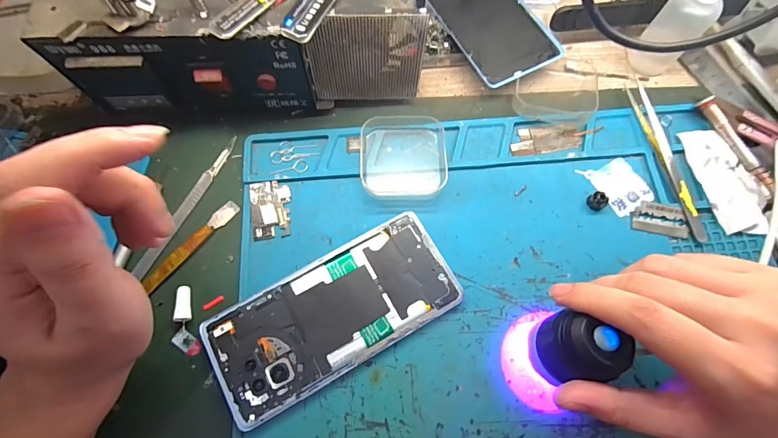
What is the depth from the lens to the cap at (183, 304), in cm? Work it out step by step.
Edges: (182, 285), (182, 322)
Physical size across the line of sight ≈ 2.5 cm
Size in pixels = 322 - 285 = 37 px
Focal length ≈ 380 px
Depth = focal length * physical size / size in pixels = 380 * 2.5 / 37 = 25.7 cm
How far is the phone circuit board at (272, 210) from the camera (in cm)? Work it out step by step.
Edges: (270, 181), (270, 238)
Physical size across the line of sight ≈ 4.2 cm
Size in pixels = 238 - 181 = 57 px
Depth = focal length * physical size / size in pixels = 380 * 4.2 / 57 = 28.0 cm
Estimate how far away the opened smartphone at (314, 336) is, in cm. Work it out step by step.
Edges: (218, 380), (442, 256)
Physical size across the line of sight ≈ 17.2 cm
Size in pixels = sqrt((442 - 218)^2 + (380 - 256)^2) = 256 px
Depth = focal length * physical size / size in pixels = 380 * 17.2 / 256 = 25.5 cm
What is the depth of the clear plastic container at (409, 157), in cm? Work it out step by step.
Edges: (359, 157), (447, 157)
Physical size across the line of sight ≈ 6.6 cm
Size in pixels = 447 - 359 = 88 px
Depth = focal length * physical size / size in pixels = 380 * 6.6 / 88 = 28.5 cm
